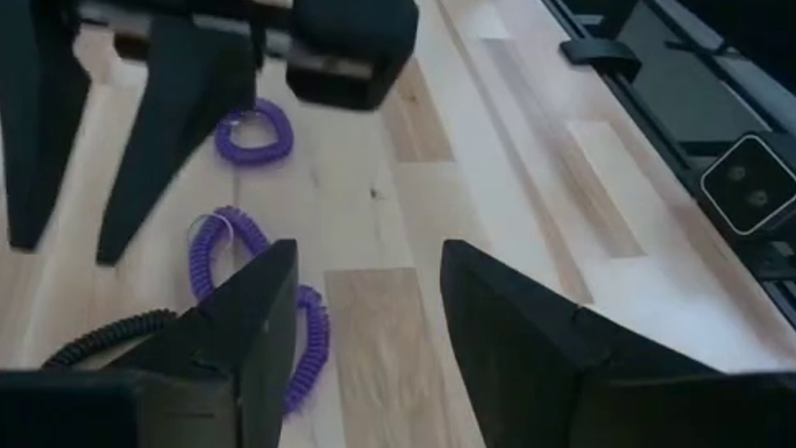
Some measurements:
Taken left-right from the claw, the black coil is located 11 centimetres left.
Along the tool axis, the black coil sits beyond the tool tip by 8 centimetres.
